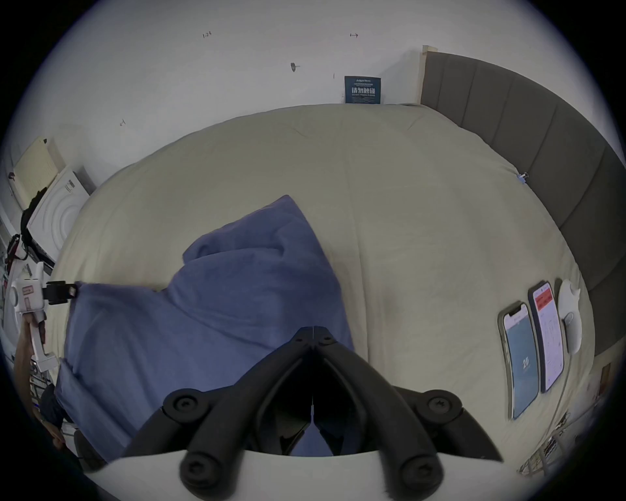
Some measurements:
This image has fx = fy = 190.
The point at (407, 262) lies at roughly 18 centimeters from the camera.
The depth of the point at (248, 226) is 21 centimeters.
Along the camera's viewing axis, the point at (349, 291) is 17 centimeters out.
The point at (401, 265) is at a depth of 18 centimeters.
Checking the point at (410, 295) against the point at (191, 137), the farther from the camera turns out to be the point at (191, 137).
